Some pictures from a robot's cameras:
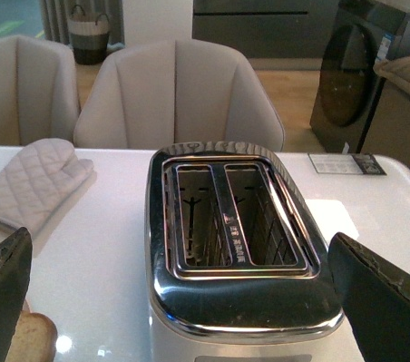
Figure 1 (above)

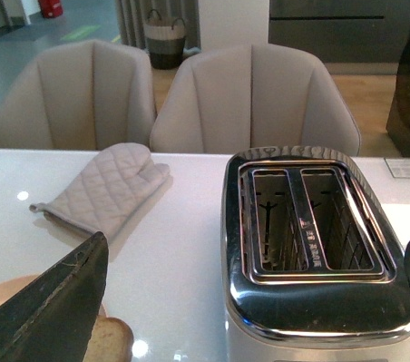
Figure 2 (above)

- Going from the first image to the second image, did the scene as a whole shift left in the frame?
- No
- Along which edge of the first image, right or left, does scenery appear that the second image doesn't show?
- Right
